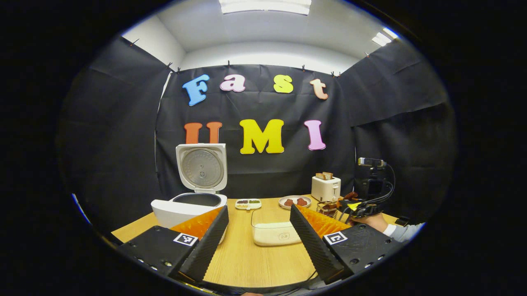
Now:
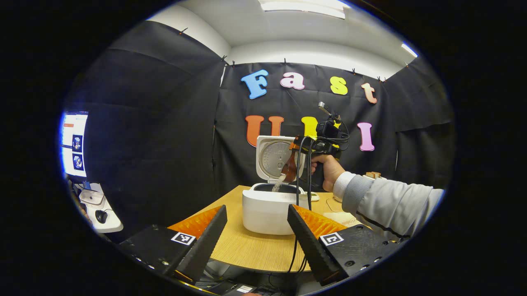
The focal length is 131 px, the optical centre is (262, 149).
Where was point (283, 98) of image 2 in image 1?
[222, 102]
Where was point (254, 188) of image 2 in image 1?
[174, 199]
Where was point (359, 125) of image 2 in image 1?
[306, 123]
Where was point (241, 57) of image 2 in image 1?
[190, 63]
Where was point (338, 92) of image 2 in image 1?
[282, 91]
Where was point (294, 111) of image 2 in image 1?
[233, 115]
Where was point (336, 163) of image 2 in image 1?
moved
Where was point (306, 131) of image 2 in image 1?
[246, 135]
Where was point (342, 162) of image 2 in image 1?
[287, 164]
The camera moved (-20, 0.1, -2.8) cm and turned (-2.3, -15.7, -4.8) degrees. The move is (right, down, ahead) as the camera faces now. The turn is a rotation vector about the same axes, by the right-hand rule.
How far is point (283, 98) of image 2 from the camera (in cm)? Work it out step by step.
Match in image 1: (222, 102)
Lens distortion: too large to triangulate
Depth ≈ 101.6 cm
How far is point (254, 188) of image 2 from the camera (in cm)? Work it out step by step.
Match in image 1: (174, 199)
Lens distortion: too large to triangulate
Depth ≈ 50.2 cm
